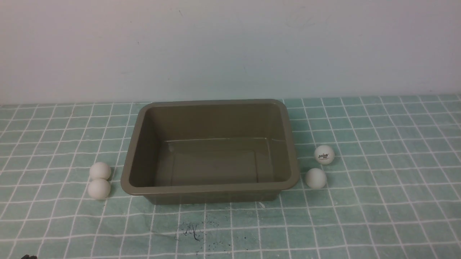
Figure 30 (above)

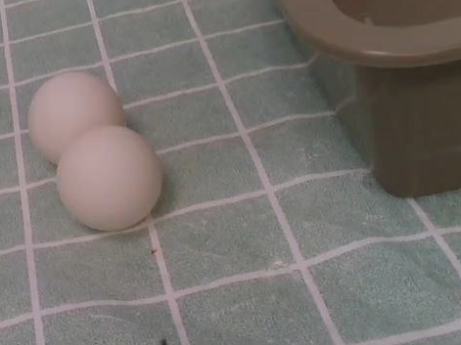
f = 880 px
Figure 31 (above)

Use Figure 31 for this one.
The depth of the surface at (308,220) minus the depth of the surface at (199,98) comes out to -0.066 m.
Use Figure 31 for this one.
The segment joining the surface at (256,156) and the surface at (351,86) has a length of 0.065 m.
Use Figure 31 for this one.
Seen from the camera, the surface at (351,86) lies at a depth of 0.308 m.
